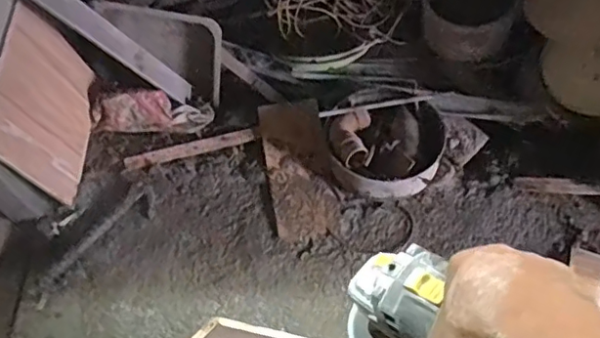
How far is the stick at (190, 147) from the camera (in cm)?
139.7
